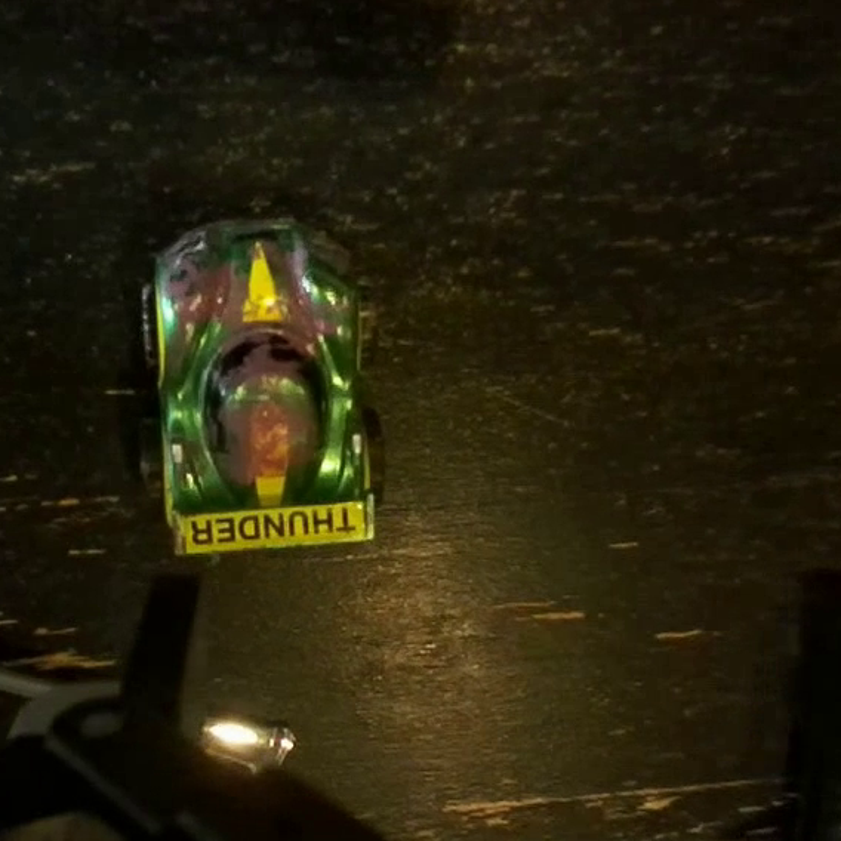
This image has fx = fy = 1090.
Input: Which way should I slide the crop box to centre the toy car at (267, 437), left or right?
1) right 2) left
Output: 2)
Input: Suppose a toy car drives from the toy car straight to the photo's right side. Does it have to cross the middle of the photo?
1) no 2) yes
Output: 2)
